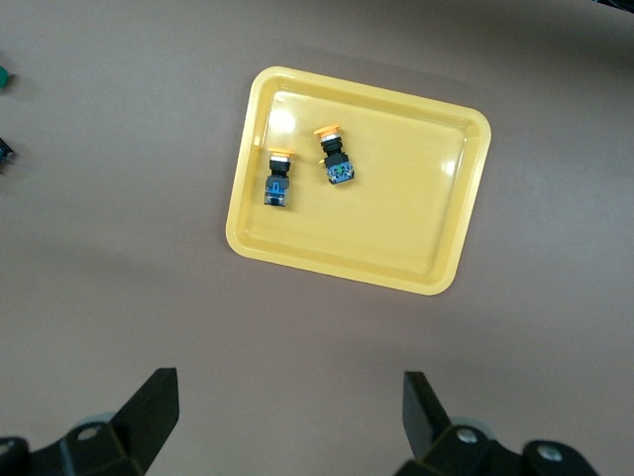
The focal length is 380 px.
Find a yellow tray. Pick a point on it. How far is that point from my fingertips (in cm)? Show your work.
Where the fingertips would meet: pixel (294, 379), depth ≈ 16.4 cm
Yellow tray: pixel (388, 227), depth ≈ 56.6 cm
Forward = object depth − fingertip depth = 56.6 − 16.4 = 40.2 cm
Right of the fingertips ≈ 11.3 cm
Down from the fingertips ≈ -7.7 cm
Total distance = √(forward² + right² + down²) = √(40.2² + 11.3² + (-7.7)²) = 42.5 cm
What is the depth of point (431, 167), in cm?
55.2
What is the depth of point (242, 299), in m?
0.584
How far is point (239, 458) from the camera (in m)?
0.617
